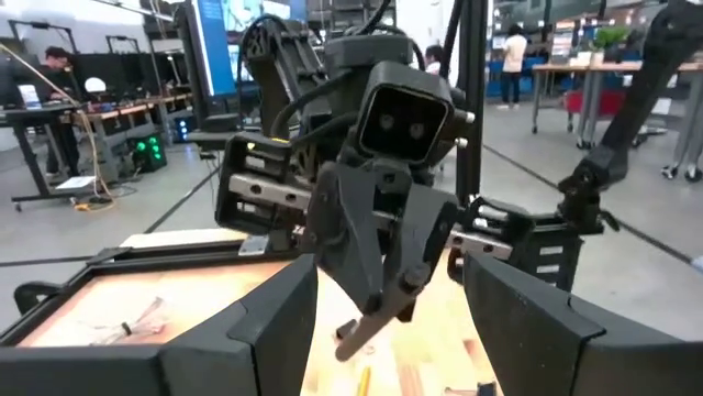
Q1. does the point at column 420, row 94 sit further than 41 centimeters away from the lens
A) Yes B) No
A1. B

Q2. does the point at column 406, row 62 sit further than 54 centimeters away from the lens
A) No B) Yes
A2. A

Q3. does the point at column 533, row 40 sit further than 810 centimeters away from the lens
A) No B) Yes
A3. A

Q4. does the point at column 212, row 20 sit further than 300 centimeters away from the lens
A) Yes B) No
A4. B

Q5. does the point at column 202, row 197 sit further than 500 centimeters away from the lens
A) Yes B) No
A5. B

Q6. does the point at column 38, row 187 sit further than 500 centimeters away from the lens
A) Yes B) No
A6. B

